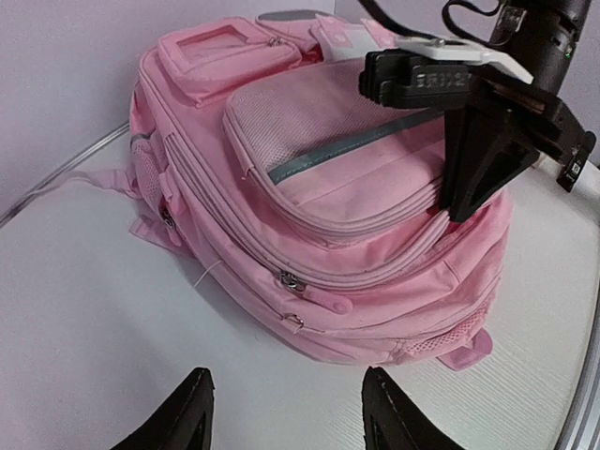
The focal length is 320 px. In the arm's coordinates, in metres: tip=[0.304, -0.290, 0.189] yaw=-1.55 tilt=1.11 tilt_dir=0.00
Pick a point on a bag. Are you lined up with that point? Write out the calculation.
Bag: at (298, 187)
Spot straight below the gripper: (284, 412)
Offset right in the picture ≈ 0.004 m
Offset up in the picture ≈ 0.111 m
Picture right, in the arm's axes = (cos(yaw), sin(yaw)) = (cos(-1.55), sin(-1.55)) = (0.021, -1.000)
Picture up, in the arm's axes = (-sin(yaw), cos(yaw)) = (1.000, 0.021)
Move = offset right × picture right + offset up × picture up = 0.004 × (0.021, -1.000) + 0.111 × (1.000, 0.021) = (0.111, -0.002) m
Goal = tip + move = (0.304, -0.290) + (0.111, -0.002) = (0.415, -0.292) m
Distance to move = √(0.111² + (-0.002)²) = 0.111 m
Lined up (within 0.02 m)? 0.111 ≥ 0.02, so no
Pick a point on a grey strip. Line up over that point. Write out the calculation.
Grey strip: at (328, 152)
Spot straight below the gripper: (284, 412)
Offset right in the picture ≈ 0.023 m
Offset up in the picture ≈ 0.138 m
Picture right, in the arm's axes = (cos(yaw), sin(yaw)) = (cos(-1.55), sin(-1.55)) = (0.021, -1.000)
Picture up, in the arm's axes = (-sin(yaw), cos(yaw)) = (1.000, 0.021)
Move = offset right × picture right + offset up × picture up = 0.023 × (0.021, -1.000) + 0.138 × (1.000, 0.021) = (0.138, -0.020) m
Goal = tip + move = (0.304, -0.290) + (0.138, -0.020) = (0.442, -0.310) m
Distance to move = √(0.138² + (-0.020)²) = 0.139 m
Lined up before the move (within 0.02 m)? 0.139 ≥ 0.02, so no
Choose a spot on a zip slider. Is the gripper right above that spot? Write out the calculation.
Zip slider: at (330, 300)
Spot straight below the gripper: (284, 412)
Offset right in the picture ≈ 0.025 m
Offset up in the picture ≈ 0.061 m
Picture right, in the arm's axes = (cos(yaw), sin(yaw)) = (cos(-1.55), sin(-1.55)) = (0.021, -1.000)
Picture up, in the arm's axes = (-sin(yaw), cos(yaw)) = (1.000, 0.021)
Move = offset right × picture right + offset up × picture up = 0.025 × (0.021, -1.000) + 0.061 × (1.000, 0.021) = (0.062, -0.024) m
Goal = tip + move = (0.304, -0.290) + (0.062, -0.024) = (0.366, -0.314) m
Distance to move = √(0.062² + (-0.024)²) = 0.066 m
Lined up (within 0.02 m)? 0.066 ≥ 0.02, so no
